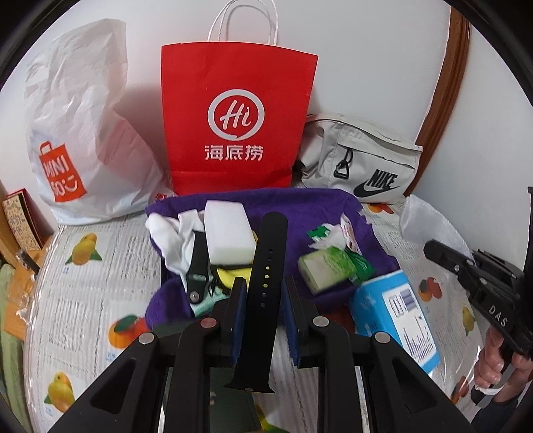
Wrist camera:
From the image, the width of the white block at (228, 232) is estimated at 5.4 cm.
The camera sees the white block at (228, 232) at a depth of 23.0 cm.
